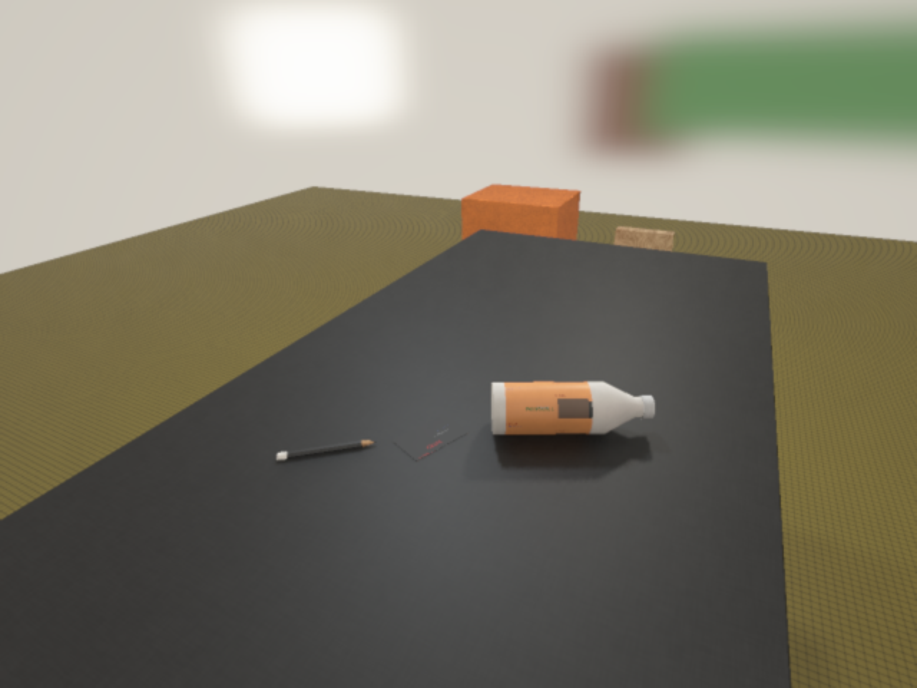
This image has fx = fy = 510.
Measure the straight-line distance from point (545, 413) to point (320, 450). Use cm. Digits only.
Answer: 28.3
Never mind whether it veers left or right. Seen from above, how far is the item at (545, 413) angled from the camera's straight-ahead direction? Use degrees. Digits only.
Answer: 89
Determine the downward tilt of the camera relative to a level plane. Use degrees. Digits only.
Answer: 28
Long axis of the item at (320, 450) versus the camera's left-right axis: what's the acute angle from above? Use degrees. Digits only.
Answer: 12
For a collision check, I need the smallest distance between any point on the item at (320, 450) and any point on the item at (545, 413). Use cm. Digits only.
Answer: 14.9
